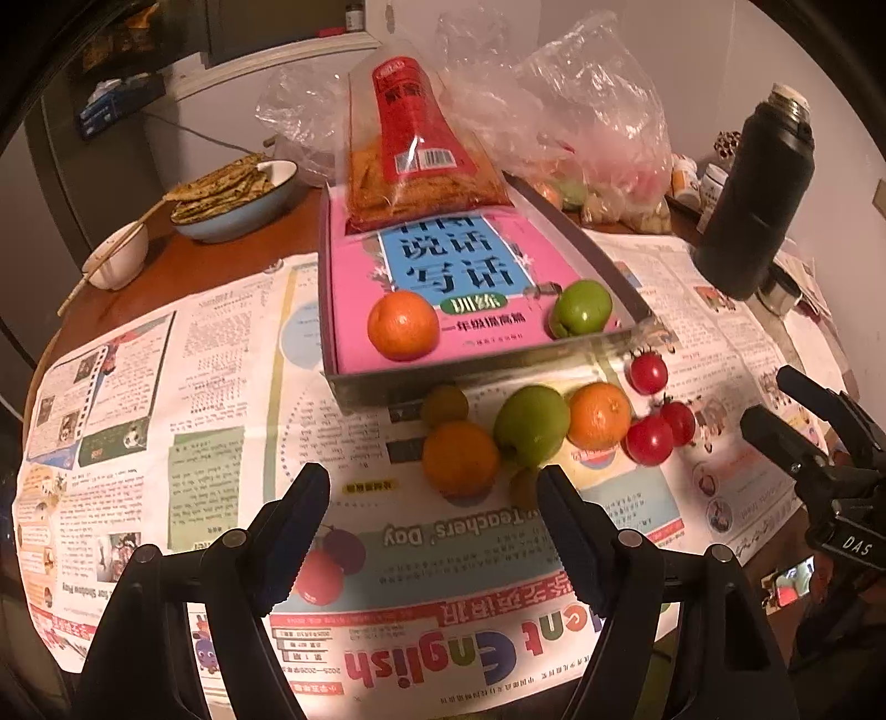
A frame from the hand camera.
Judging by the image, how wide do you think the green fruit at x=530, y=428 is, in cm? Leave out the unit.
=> 3.7
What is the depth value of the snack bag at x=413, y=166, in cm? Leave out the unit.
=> 28.4
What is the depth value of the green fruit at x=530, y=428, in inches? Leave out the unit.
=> 6.4
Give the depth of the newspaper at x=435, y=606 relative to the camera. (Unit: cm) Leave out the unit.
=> 14.1
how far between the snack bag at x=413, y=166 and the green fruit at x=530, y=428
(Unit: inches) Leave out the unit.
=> 10.6
